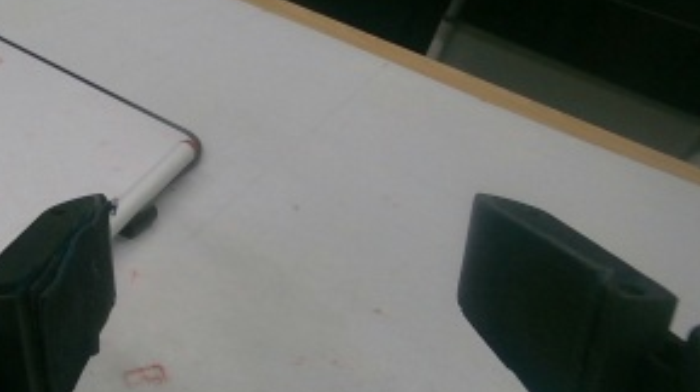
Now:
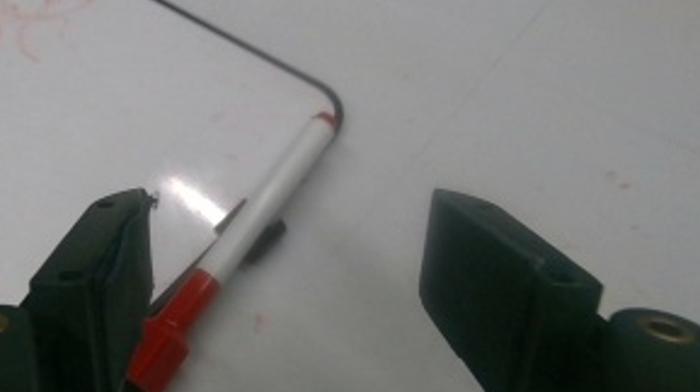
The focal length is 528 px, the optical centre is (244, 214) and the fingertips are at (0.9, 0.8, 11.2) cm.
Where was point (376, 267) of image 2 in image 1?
[229, 247]
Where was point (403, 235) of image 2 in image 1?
[246, 228]
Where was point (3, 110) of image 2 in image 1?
out of view
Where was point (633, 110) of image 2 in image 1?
[406, 165]
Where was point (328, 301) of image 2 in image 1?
[188, 263]
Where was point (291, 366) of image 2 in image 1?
[160, 303]
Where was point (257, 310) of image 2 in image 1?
[133, 268]
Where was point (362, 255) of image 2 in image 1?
[214, 236]
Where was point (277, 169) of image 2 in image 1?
[149, 176]
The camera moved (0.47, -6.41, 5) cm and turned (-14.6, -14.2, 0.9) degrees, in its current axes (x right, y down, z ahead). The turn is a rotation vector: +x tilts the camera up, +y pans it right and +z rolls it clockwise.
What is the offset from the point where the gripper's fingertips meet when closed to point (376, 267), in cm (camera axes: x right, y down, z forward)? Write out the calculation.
Match in image 1: (229, 247)
Lens distortion: small
Without the rotation = (229, 247) rotated by (14.6, 14.2, -0.9) degrees = (363, 109)
Shift in y = 109 − 267 = -158 px
Pixels from centre = 109 − 214 = -105 px
Depth = (focal length × move down − pixels from centre × move ahead) ÷ shift = (528 × (-6.41) − (-105) × 5) ÷ (-158) = (-3384.48 − (-525)) ÷ (-158) = -2859.48 ÷ (-158) = 18.1 cm
Right of the camera = (x − centre x) × depth ÷ focal length = (376 − 244) × 18.1 ÷ 528 = 4.5 cm
Down from the camera = (y − centre y) × depth ÷ focal length = (267 − 214) × 18.1 ÷ 528 = 1.8 cm
Offset = (right, down, depth) − fingertips = (4.5, 1.8, 18.1) − (0.9, 0.8, 11.2) = (3.6, 1.0, 6.9) cm
If I closed now, would that point be between the fingertips? no
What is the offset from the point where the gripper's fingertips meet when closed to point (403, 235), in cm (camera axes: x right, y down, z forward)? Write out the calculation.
Match in image 1: (246, 228)
Lens distortion: small
Without the rotation = (246, 228) rotated by (14.6, 14.2, -0.9) degrees = (381, 88)
Shift in y = 88 − 235 = -147 px
Pixels from centre = 88 − 214 = -126 px
Depth = (focal length × move down − pixels from centre × move ahead) ÷ shift = (528 × (-6.41) − (-126) × 5) ÷ (-147) = (-3384.48 − (-630)) ÷ (-147) = -2754.48 ÷ (-147) = 18.7 cm
Right of the camera = (x − centre x) × depth ÷ focal length = (403 − 244) × 18.7 ÷ 528 = 5.6 cm
Down from the camera = (y − centre y) × depth ÷ focal length = (235 − 214) × 18.7 ÷ 528 = 0.7 cm
Offset = (right, down, depth) − fingertips = (5.6, 0.7, 18.7) − (0.9, 0.8, 11.2) = (4.7, -0.1, 7.5) cm
If I closed now, would that point be between the fingertips? no
